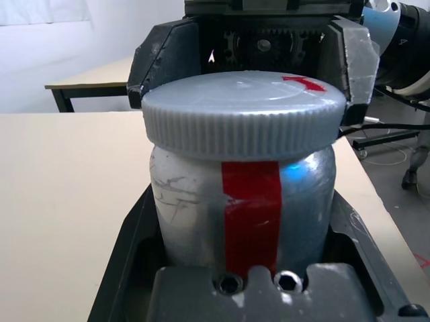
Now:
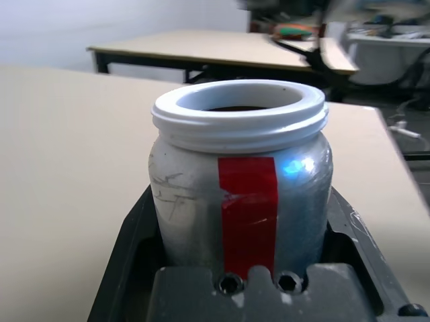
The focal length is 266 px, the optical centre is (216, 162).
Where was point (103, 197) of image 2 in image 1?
[73, 245]
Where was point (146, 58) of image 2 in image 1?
[107, 88]
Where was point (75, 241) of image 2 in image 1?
[47, 299]
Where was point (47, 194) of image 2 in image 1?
[13, 253]
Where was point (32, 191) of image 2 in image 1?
out of view
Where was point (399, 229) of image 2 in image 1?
hidden
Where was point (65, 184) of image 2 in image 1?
[32, 238]
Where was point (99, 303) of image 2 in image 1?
on the gripper
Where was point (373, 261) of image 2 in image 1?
on the gripper
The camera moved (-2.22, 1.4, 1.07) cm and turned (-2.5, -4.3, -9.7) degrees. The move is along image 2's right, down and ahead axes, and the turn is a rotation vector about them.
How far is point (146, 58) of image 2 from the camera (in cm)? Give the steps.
Same point in image 1: (107, 88)
Lens distortion: small
With the camera's turn undone = (107, 88) rotated by (2.5, 4.3, 9.7) degrees = (143, 62)
Parallax in y = 62 - 58 = 4 px, too small to triangulate
Depth ~ 123.4 cm
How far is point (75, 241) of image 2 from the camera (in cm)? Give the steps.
Same point in image 1: (47, 299)
Lens distortion: small
With the camera's turn undone = (47, 299) rotated by (2.5, 4.3, 9.7) degrees = (58, 252)
Parallax in x = 58 - 75 = -17 px
Pixels from centre = 58 - 216 = -158 px
Depth = (focal length * move right - pixels from centre * move ahead) / parallax = (266 * (-2.22) - (-158) * 1.07) / (-17) = (-590.52 - (-169.06)) / (-17) = -421.46 / (-17) = 24.8 cm
